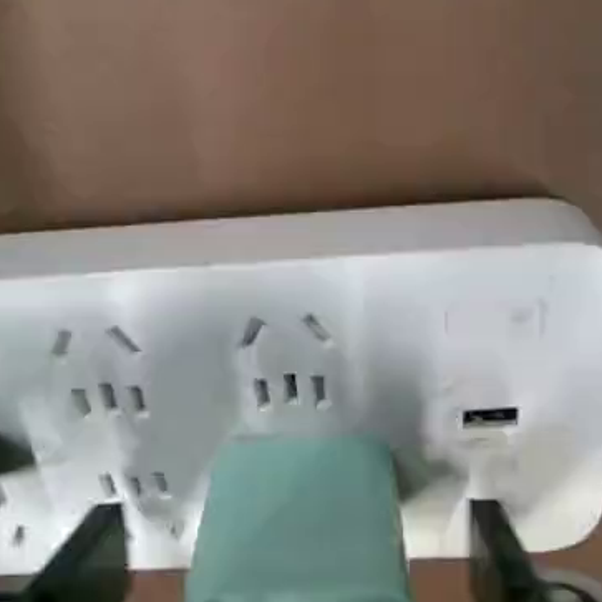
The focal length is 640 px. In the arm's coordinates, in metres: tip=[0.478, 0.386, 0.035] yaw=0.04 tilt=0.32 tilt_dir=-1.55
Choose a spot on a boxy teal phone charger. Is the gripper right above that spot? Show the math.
Boxy teal phone charger: at (294, 558)
Where the gripper would land: (309, 436)
Gap right in the picture ≈ 0.001 m
Gap up in the picture ≈ 0.022 m, after correcting for the viewing angle (in raw pixels, the point is below the landing spot)
Picture right, in the arm's axes = (cos(yaw), sin(yaw)) = (cos(0.04), sin(0.04)) = (0.999, 0.040)
Picture up, in the arm's axes = (-sin(yaw), cos(yaw)) = (-0.040, 0.999)
Move = gap right · picture right + gap up · picture up = 0.001 · (0.999, 0.040) + 0.022 · (-0.040, 0.999) = (0.000, 0.022) m
Goal = tip + move = (0.478, 0.386) + (0.000, 0.022) = (0.478, 0.408) m
Distance to move = √(0.000² + 0.022²) = 0.022 m
Lined up (within 0.02 m)? 0.022 ≥ 0.02, so no
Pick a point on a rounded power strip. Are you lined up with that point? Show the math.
Rounded power strip: at (219, 367)
Where the gripper would land: (309, 436)
Gap right in the picture ≈ -0.017 m
Gap up in the picture ≈ 0.042 m
Picture right, in the arm's axes = (cos(yaw), sin(yaw)) = (cos(0.04), sin(0.04)) = (0.999, 0.040)
Picture up, in the arm's axes = (-sin(yaw), cos(yaw)) = (-0.040, 0.999)
Move = gap right · picture right + gap up · picture up = -0.017 · (0.999, 0.040) + 0.042 · (-0.040, 0.999) = (-0.019, 0.041) m
Goal = tip + move = (0.478, 0.386) + (-0.019, 0.041) = (0.459, 0.427) m
Distance to move = √((-0.019)² + 0.041²) = 0.045 m
Lined up (within 0.02 m)? 0.045 ≥ 0.02, so no
